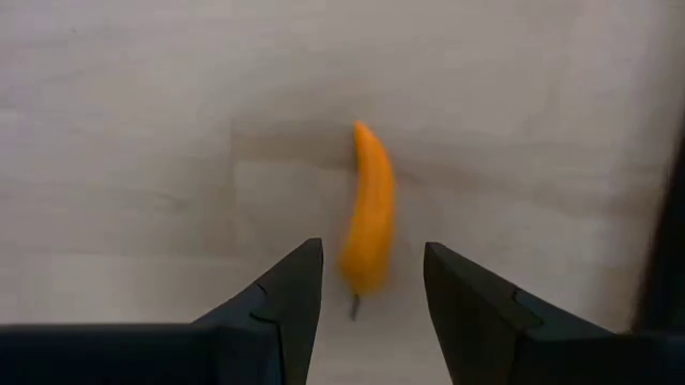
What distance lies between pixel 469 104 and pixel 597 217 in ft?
0.215

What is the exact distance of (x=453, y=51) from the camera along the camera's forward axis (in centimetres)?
11.1

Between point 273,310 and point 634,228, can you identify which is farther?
point 634,228

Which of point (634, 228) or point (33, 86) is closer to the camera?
point (33, 86)

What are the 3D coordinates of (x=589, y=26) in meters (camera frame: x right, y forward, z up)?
(0.080, 0.112, 0.055)

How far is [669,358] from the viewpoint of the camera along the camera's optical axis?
1.43 inches

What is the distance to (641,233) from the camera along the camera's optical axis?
12.9 cm

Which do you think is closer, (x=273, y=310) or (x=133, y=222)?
(x=273, y=310)

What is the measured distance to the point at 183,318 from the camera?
0.406 ft

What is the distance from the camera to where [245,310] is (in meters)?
0.061

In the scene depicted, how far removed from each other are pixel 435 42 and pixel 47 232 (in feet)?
0.464

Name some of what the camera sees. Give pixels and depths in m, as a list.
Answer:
- small orange pepper-shaped toy (369,224): 0.110 m

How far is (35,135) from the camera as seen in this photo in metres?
0.107

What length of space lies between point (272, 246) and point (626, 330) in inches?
5.63

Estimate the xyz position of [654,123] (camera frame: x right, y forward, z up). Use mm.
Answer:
(108, 120, 25)

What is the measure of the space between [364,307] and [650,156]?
11.6 centimetres

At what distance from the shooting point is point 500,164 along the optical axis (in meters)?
0.120

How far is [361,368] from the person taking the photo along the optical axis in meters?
0.133
